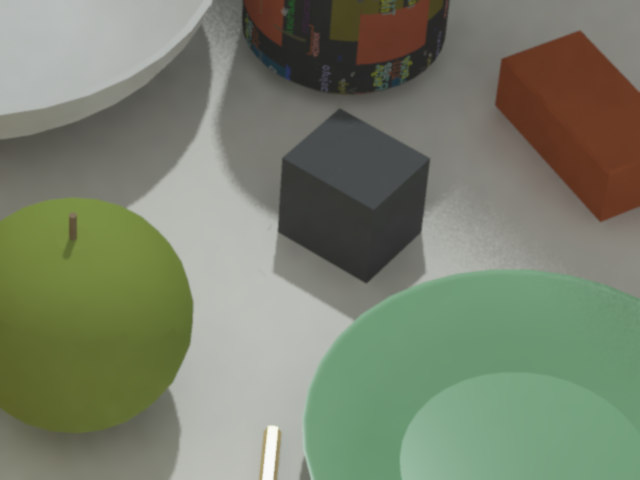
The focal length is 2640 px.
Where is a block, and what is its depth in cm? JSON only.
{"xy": [577, 119], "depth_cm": 95.2}
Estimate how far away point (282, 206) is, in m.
0.929
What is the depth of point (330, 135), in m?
0.923
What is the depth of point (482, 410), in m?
0.881
